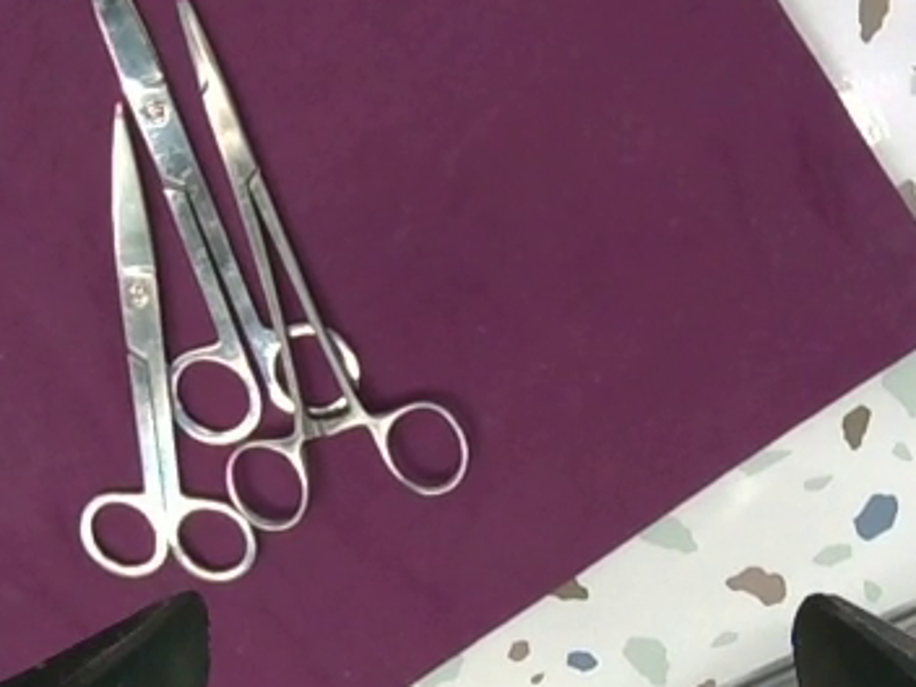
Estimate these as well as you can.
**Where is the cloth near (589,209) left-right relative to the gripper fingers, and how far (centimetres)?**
Probably 2.2 cm to the right.

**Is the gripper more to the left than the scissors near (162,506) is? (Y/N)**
N

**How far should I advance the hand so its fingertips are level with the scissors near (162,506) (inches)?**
Estimated 4.4 in.

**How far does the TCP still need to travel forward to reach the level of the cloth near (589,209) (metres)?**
0.149 m more.

